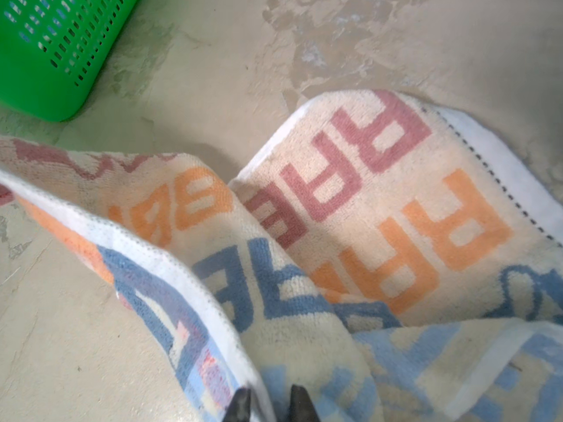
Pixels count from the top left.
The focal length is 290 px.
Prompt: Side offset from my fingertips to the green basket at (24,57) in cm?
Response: left 18.2 centimetres

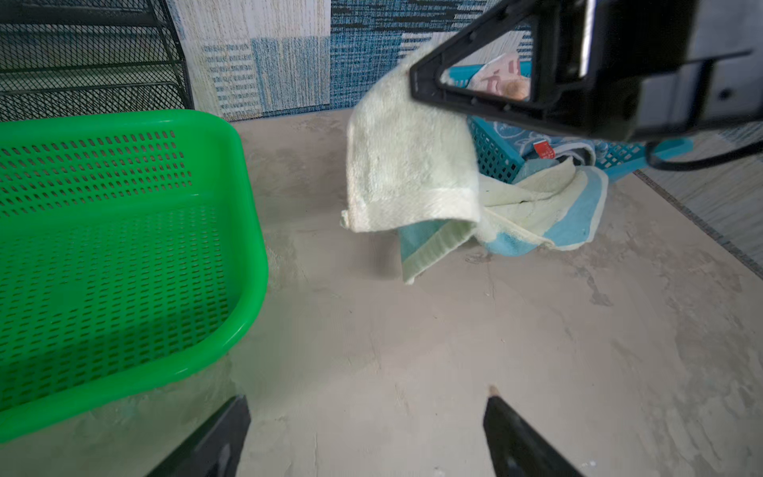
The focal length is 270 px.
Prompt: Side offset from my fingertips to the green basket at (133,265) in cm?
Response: left 24.6 centimetres

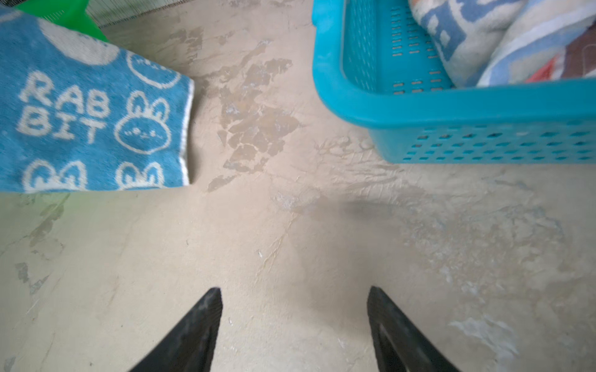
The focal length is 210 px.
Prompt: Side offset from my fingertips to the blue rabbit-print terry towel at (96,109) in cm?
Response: left 18.7 centimetres

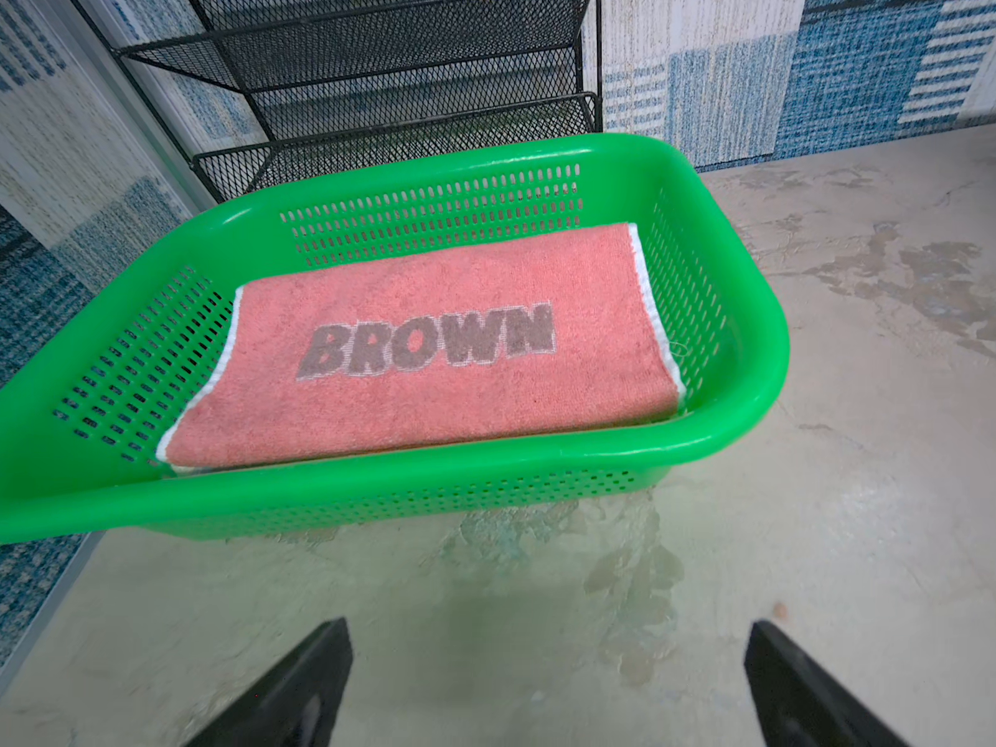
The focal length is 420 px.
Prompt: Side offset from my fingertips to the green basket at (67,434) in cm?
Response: left 24.5 centimetres

